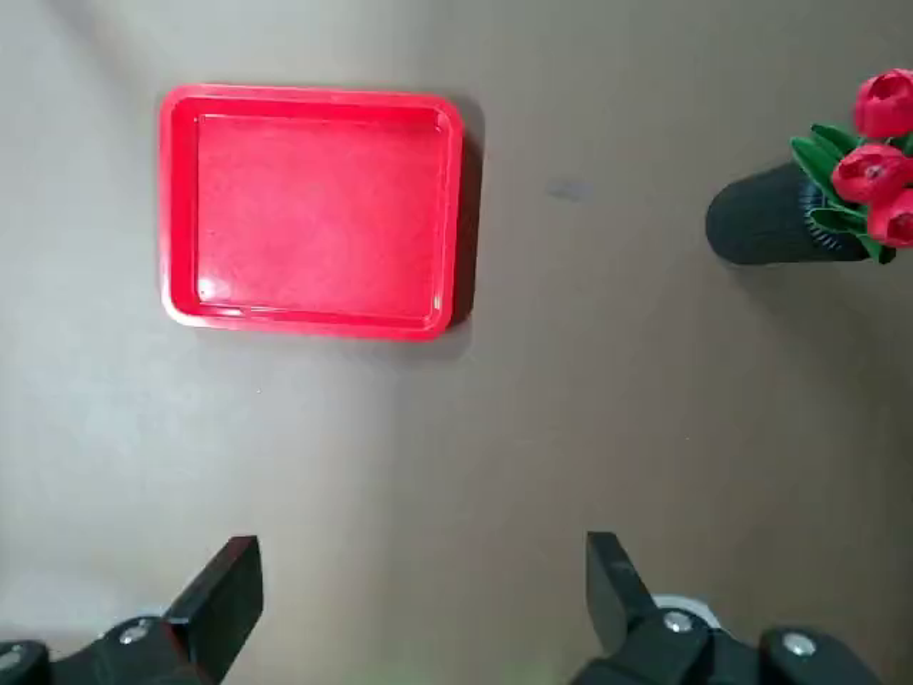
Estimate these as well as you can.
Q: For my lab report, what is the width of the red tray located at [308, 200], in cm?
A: Roughly 32.6 cm
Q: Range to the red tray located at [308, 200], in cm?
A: Roughly 63.1 cm
